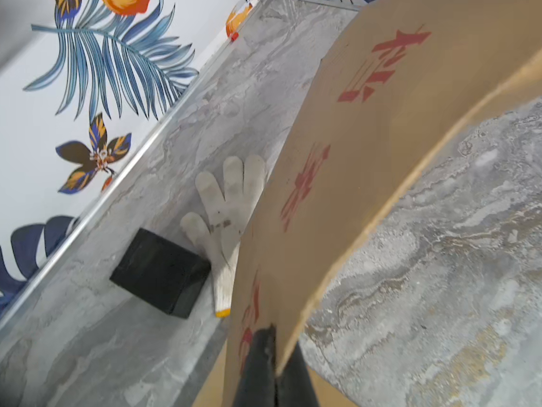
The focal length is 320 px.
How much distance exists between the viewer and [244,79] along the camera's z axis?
0.560 m

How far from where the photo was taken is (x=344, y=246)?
79 millimetres

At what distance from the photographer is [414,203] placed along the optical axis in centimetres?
39.7

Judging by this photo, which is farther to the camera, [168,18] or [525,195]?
[168,18]

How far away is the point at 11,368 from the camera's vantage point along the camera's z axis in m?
0.452

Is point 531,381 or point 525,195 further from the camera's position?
point 525,195

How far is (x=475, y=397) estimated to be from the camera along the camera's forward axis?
1.030 ft

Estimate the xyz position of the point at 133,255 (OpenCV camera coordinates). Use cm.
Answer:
(-17.7, 6.0, 42.5)

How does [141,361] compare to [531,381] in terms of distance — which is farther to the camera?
[141,361]

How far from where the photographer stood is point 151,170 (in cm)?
53.0

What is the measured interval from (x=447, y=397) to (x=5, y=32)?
0.579 metres

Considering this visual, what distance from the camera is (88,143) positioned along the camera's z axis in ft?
1.586

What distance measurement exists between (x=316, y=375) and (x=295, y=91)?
37.9 centimetres

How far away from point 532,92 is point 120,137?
551 millimetres

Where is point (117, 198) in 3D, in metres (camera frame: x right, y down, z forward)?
(-0.247, -0.010, 0.524)

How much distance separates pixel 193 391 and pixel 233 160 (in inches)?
11.01

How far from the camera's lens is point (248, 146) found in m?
0.495

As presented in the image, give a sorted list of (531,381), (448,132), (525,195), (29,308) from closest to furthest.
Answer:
1. (448,132)
2. (531,381)
3. (525,195)
4. (29,308)

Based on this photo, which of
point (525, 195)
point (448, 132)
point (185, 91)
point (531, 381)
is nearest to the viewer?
point (448, 132)

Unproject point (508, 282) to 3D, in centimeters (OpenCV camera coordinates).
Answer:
(24.9, 7.6, 34.0)

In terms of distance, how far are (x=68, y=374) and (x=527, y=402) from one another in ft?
1.635

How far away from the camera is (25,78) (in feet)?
1.243

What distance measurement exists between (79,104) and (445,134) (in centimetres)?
49.9
